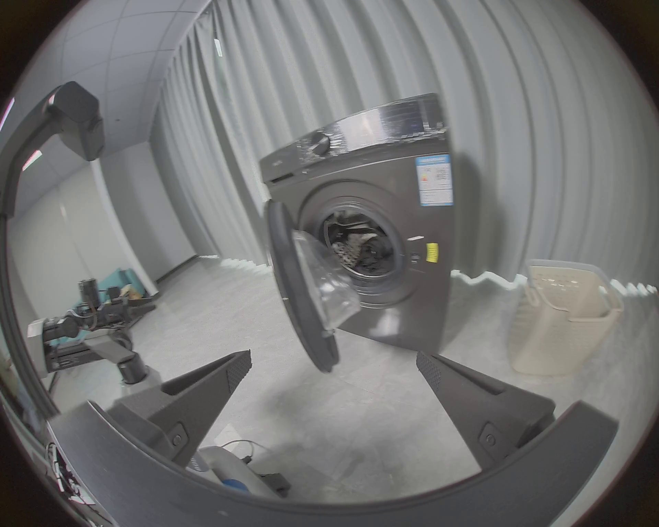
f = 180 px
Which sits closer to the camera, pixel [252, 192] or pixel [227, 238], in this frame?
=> It's pixel [252, 192].
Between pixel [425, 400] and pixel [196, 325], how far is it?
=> 1.65 m
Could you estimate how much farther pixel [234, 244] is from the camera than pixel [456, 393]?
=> 1.81 m, approximately.
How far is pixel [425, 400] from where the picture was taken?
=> It's roughly 0.48 m from the lens.
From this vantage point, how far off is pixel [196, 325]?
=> 1.24 m or so.
